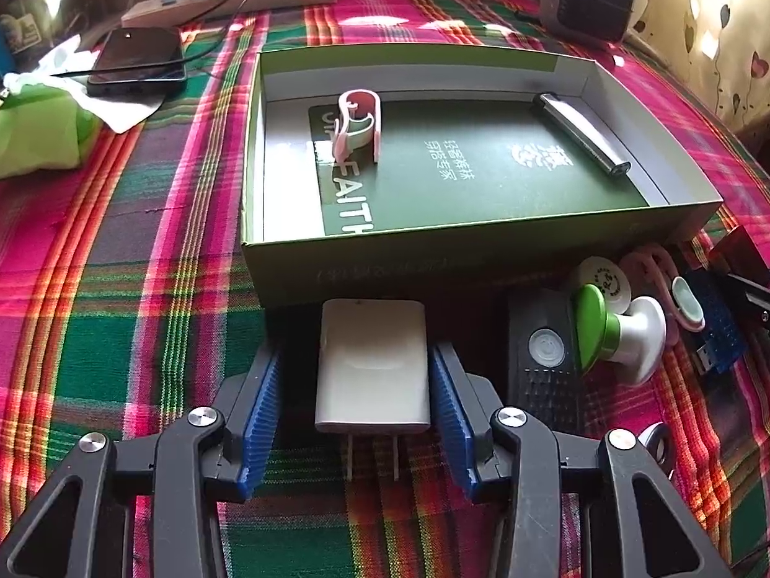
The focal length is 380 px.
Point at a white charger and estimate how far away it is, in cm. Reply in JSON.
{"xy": [374, 373], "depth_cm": 10.4}
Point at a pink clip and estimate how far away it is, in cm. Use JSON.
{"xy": [359, 123], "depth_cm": 18.6}
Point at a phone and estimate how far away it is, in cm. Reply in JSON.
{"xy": [136, 57], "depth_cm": 23.8}
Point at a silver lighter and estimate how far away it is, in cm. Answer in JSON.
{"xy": [584, 131], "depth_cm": 19.7}
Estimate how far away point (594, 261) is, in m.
0.129
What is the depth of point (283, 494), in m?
0.097
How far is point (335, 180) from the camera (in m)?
0.176
